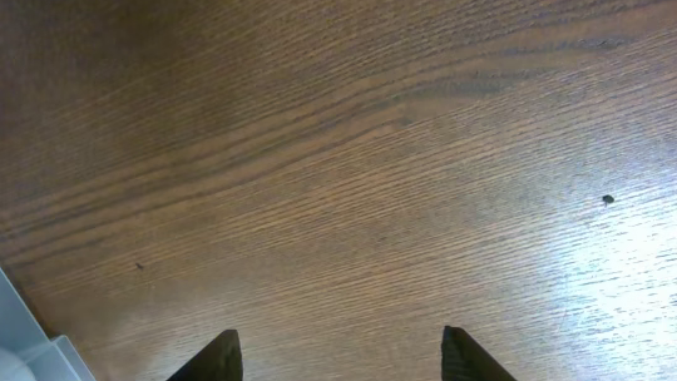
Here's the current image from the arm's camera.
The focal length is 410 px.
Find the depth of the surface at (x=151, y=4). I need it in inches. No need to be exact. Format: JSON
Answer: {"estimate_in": 8}
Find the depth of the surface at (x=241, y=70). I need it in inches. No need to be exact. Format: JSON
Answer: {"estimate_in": 8}
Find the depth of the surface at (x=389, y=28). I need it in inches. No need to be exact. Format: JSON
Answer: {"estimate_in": 7}
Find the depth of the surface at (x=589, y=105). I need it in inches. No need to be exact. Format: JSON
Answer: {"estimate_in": 7}
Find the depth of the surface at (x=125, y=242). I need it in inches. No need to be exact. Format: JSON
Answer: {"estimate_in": 9}
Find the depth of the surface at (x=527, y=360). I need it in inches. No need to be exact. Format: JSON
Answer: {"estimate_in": 9}
